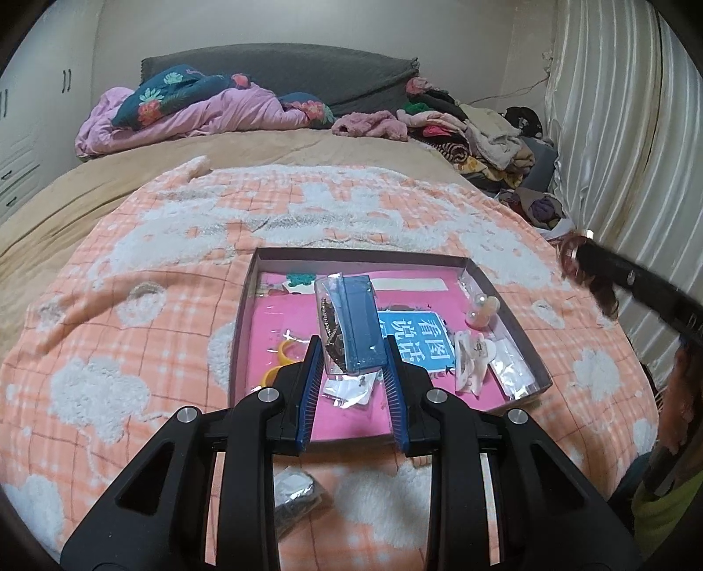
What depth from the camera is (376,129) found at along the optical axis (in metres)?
1.312

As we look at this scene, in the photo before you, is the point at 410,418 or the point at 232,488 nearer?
the point at 232,488

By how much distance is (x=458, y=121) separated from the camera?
141.9 centimetres

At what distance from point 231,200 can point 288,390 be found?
498 mm

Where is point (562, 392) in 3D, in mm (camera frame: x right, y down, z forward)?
(266, 141, 240)

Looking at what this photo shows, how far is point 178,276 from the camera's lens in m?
0.281

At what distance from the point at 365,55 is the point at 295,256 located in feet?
6.758

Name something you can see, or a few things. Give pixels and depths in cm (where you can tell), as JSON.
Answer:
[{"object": "orange-and-white checked blanket", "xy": [132, 308], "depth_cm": 24.7}, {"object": "blue printed card", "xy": [417, 342], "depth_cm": 28.1}, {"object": "shallow tray", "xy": [352, 253], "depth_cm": 34.5}, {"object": "clear packet", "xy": [349, 325]}]

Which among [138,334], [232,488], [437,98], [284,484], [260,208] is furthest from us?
[437,98]

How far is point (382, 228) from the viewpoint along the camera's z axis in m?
0.484

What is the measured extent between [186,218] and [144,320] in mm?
239

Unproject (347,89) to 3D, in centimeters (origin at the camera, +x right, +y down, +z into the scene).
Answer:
(-2.6, -136.3, 159.4)

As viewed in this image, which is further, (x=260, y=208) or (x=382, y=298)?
(x=260, y=208)

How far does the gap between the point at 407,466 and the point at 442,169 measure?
1.030m

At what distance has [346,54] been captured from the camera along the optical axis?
4.882 feet

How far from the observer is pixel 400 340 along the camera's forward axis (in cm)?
28.0

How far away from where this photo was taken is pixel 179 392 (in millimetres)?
192

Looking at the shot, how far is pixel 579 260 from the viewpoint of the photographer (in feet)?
0.392
